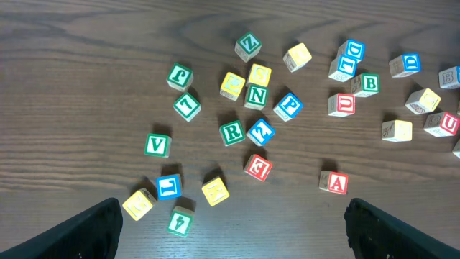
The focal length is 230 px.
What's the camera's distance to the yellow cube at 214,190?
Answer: 33.0 cm.
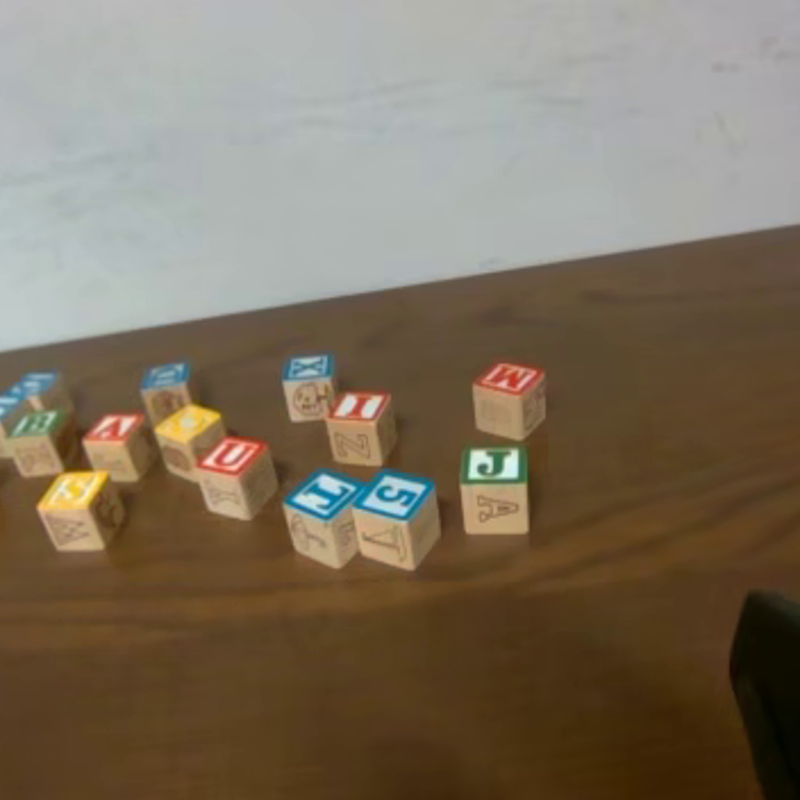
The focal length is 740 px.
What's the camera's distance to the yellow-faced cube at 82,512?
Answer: 37.5 cm.
